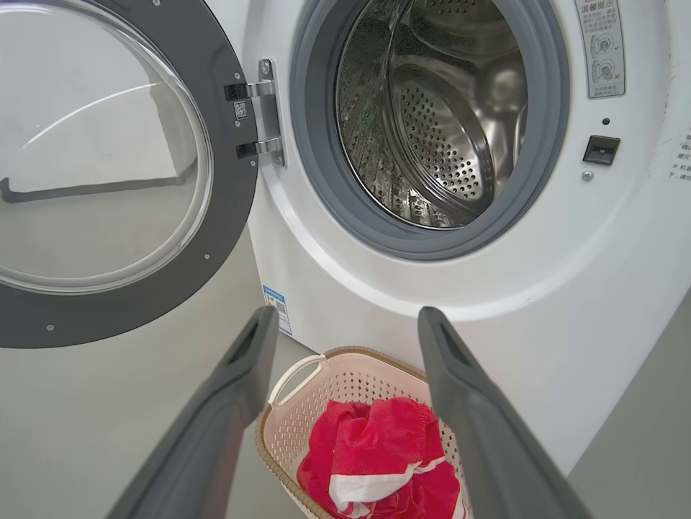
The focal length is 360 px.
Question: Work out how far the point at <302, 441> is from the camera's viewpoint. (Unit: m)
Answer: Looks like 0.52 meters.

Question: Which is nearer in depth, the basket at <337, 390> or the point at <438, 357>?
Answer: the point at <438, 357>

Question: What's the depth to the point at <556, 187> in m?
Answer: Depth: 0.34 meters.

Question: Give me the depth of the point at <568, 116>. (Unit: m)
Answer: Roughly 0.31 meters.

